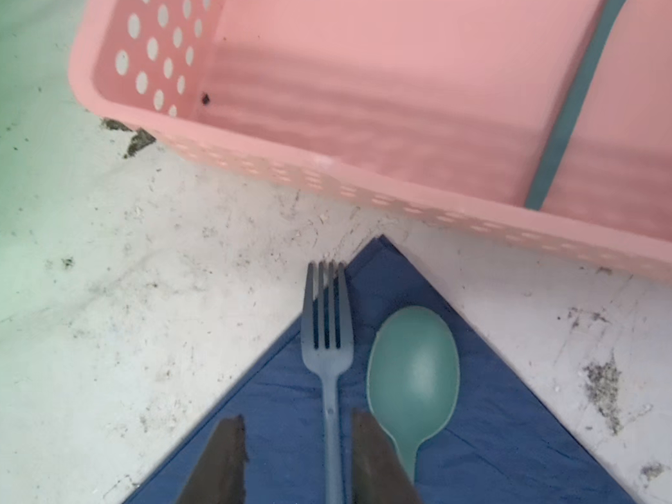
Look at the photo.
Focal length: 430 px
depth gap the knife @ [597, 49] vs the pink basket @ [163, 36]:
5.0cm
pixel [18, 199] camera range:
21.2cm
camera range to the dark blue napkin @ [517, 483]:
20.7cm
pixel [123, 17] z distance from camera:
14.3cm
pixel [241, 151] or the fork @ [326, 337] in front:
pixel [241, 151]
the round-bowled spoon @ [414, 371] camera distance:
20.2cm
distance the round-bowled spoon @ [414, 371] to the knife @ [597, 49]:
17.4cm
